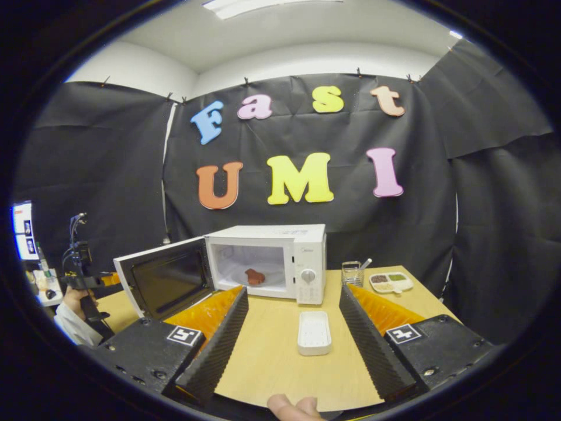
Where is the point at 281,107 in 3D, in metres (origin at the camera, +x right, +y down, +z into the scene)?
(0.000, -0.738, 1.012)

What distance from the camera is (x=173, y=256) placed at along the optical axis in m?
0.481

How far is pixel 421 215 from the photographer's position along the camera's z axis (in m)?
0.786

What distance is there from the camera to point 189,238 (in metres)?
1.089

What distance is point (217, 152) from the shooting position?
42.72 inches

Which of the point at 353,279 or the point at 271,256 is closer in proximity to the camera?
the point at 353,279

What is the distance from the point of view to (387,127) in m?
0.837

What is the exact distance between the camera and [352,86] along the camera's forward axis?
88.8 centimetres

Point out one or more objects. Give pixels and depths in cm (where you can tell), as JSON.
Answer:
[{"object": "white tray", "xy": [314, 333], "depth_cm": 33.8}, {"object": "food", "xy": [255, 276], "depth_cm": 67.9}, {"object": "microwave oven", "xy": [284, 263]}]

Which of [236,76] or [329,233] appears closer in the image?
[329,233]

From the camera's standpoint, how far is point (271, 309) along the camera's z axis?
1.713 feet

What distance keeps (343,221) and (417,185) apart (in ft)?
1.571

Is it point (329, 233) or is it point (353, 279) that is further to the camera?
point (329, 233)

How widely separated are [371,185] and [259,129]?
2.437 ft

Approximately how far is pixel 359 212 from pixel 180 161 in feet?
3.858

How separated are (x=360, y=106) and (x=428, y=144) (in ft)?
1.568

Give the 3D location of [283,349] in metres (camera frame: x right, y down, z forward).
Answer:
(0.003, 0.365, 0.318)

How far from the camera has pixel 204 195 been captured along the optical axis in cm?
107.8
